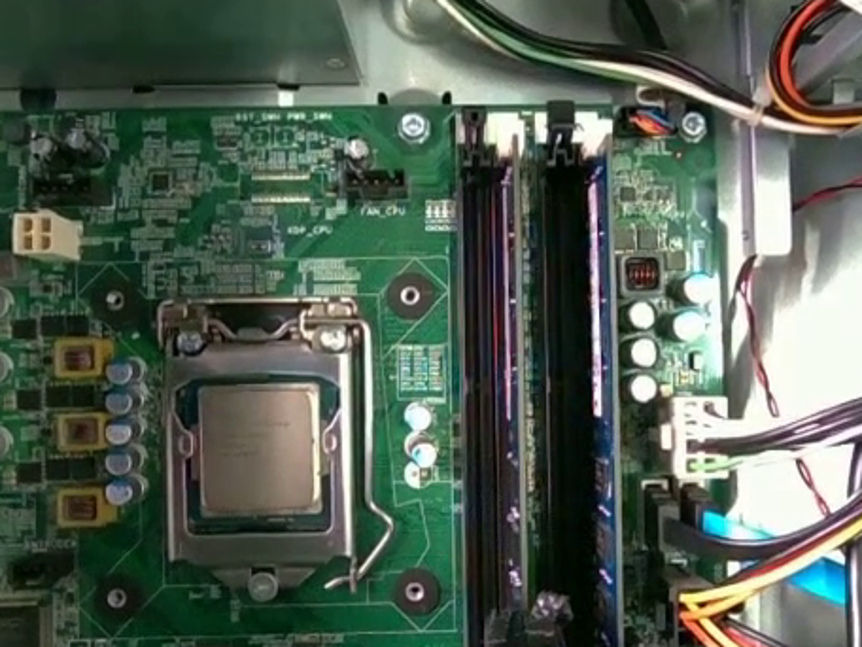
[request] With x growing to the right, is centre_x minus the motherboard @ (241, 384)'s x greater than zero? Answer in JSON.
[reply] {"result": "yes"}
[request] Because of the processor socket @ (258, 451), which side of the frame is the risky lane, right or left? Answer in JSON.
[reply] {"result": "left"}
